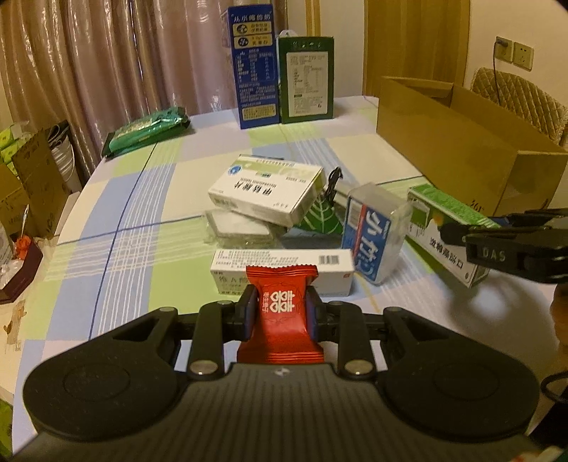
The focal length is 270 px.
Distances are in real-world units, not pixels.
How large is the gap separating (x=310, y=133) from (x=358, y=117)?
16.3 centimetres

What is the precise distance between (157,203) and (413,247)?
36.2cm

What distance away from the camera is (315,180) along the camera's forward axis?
26.8 cm

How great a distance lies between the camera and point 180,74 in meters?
1.198

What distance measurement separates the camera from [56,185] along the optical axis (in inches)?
36.80

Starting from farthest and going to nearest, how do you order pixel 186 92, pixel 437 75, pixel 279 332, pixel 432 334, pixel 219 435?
pixel 186 92 > pixel 437 75 > pixel 279 332 > pixel 432 334 > pixel 219 435

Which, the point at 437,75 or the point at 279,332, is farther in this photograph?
the point at 437,75

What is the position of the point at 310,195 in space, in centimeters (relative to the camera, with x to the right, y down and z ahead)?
(2.8, -3.3, 26.5)

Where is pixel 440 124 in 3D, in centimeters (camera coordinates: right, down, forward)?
(23.1, -15.1, 31.4)

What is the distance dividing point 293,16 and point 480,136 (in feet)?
4.124

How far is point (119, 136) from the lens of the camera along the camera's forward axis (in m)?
0.501

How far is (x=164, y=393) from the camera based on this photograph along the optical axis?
1.86 inches

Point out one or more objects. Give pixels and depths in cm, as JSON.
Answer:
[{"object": "white-and-green medicine box", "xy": [266, 190], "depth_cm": 27.5}, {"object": "red candy packet", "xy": [280, 316], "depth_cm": 13.1}, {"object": "long white ointment box", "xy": [284, 257], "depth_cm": 23.2}, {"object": "checked tablecloth", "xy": [124, 227], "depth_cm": 33.6}, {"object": "blue label", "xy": [375, 233], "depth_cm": 21.7}]

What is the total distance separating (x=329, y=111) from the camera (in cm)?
57.2

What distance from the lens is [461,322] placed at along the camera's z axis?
0.203m

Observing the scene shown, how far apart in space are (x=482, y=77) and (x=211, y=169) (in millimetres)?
977

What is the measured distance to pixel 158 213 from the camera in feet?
1.163

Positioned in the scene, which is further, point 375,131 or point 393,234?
point 375,131
